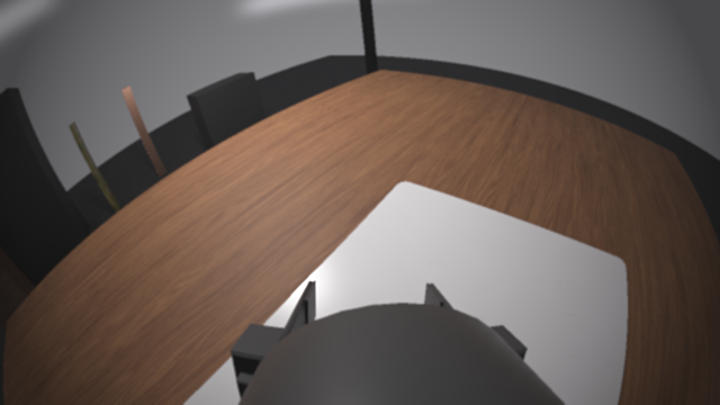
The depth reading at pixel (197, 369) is 194 mm.
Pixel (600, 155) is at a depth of 403 mm.
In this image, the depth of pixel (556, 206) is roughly 314 mm.
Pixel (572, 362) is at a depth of 158 mm.
